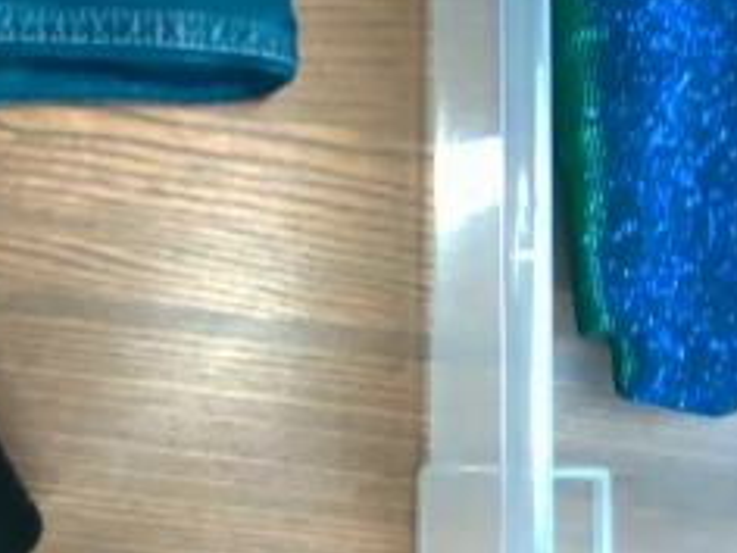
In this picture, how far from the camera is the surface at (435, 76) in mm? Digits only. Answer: 393
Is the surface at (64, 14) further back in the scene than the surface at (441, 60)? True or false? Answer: False.
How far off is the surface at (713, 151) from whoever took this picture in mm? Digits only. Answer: 367
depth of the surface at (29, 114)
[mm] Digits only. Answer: 353
